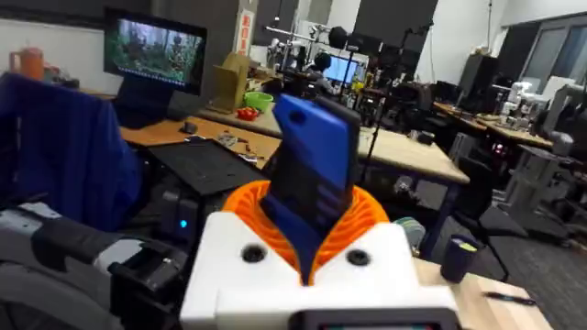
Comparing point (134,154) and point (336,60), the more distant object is point (336,60).
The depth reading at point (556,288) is 2.43 m.
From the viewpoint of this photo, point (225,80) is 2.42 m away.
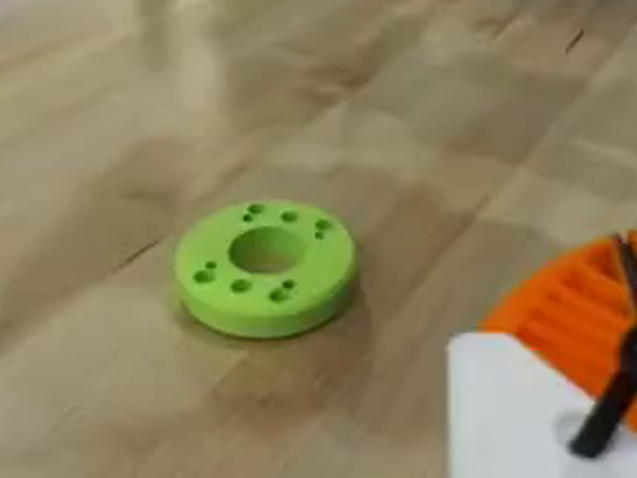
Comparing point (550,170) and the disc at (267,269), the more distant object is point (550,170).
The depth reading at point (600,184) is 0.49 m.
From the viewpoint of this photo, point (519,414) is 0.11 m away.
